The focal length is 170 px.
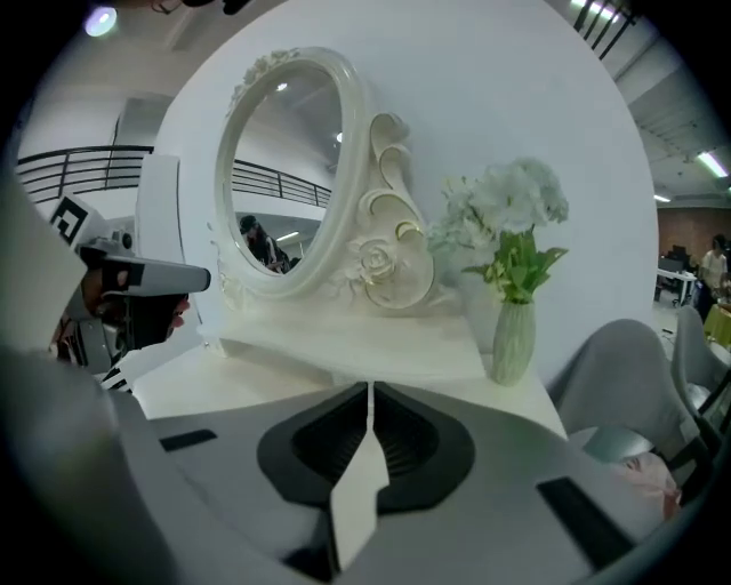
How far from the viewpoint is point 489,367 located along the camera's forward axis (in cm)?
21.3

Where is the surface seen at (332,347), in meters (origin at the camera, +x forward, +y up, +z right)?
(0.224, -0.072, -0.047)

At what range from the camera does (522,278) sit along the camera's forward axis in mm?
129

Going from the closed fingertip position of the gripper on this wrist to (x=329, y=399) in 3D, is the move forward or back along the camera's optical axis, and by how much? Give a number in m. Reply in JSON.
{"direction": "back", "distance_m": 0.024}

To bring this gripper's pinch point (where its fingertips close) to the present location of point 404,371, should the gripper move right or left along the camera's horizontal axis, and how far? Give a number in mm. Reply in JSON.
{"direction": "right", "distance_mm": 42}

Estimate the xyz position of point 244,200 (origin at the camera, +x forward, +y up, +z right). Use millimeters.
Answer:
(3032, 2045, -2687)

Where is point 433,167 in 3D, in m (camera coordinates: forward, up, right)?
(0.217, 0.191, 0.099)

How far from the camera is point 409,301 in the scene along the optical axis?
25.6cm

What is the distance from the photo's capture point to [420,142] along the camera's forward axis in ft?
0.692

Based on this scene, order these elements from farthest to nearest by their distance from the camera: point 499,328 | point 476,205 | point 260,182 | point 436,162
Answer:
point 260,182, point 436,162, point 499,328, point 476,205

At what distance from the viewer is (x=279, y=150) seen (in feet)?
11.000

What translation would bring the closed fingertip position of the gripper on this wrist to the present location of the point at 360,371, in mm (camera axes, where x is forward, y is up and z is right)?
(59, -26, -1)

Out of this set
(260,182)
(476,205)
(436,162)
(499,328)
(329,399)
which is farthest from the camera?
(260,182)

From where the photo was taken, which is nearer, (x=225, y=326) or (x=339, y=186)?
(x=339, y=186)

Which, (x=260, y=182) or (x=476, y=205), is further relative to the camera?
(x=260, y=182)

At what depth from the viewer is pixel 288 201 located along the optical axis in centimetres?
389.6

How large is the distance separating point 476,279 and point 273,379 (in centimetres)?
40.1

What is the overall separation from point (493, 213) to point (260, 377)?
0.445 metres

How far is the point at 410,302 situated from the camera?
25.6 cm

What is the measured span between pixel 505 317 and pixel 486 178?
0.511 ft

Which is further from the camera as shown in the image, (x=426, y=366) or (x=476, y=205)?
(x=426, y=366)

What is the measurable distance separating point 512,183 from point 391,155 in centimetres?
18.0

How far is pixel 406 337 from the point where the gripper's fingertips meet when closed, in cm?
12.2

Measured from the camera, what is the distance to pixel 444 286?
237 mm

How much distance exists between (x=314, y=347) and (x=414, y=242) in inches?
8.01

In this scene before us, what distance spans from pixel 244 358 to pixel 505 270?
55.1 cm

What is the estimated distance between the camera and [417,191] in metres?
0.233
